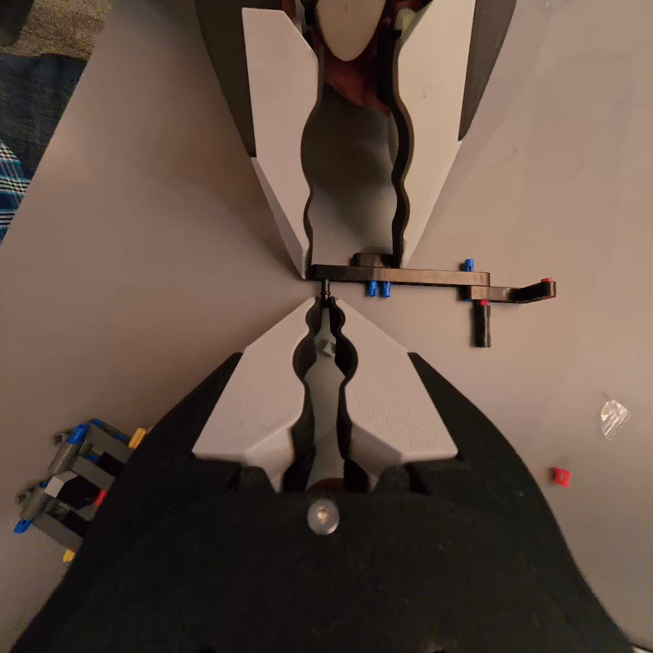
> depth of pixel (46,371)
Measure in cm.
15 cm
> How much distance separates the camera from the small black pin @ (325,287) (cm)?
15 cm
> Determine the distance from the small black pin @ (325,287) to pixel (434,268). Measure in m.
0.07 m
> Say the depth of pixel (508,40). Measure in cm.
18 cm
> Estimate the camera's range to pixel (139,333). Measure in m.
0.16 m
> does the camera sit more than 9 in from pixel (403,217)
no
